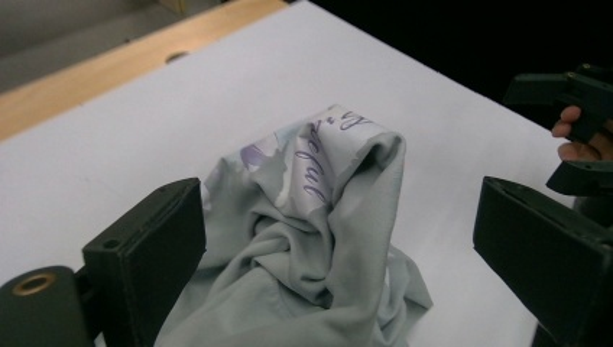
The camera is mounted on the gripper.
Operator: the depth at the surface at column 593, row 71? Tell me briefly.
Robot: From the lens, the surface at column 593, row 71 is about 9.8 in away.
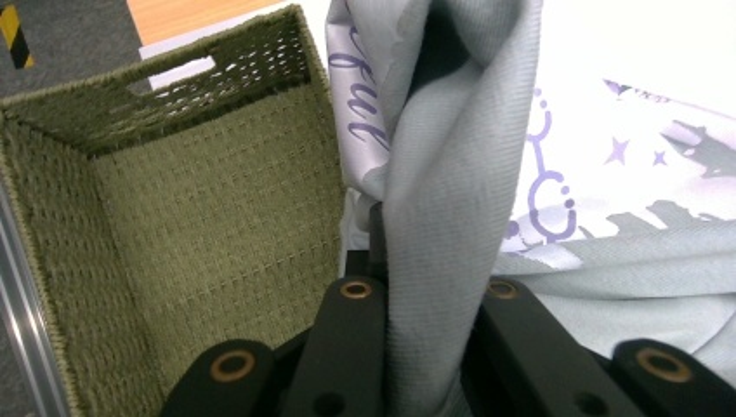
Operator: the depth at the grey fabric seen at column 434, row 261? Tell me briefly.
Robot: From the lens, the grey fabric seen at column 434, row 261 is about 2.7 in away.
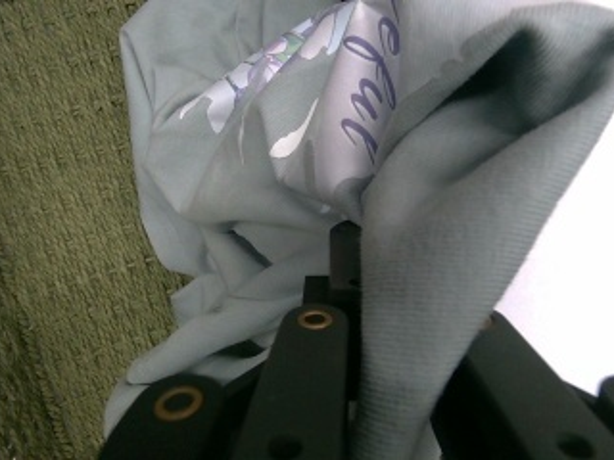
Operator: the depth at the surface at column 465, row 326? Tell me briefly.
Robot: From the lens, the surface at column 465, row 326 is about 2.6 in away.
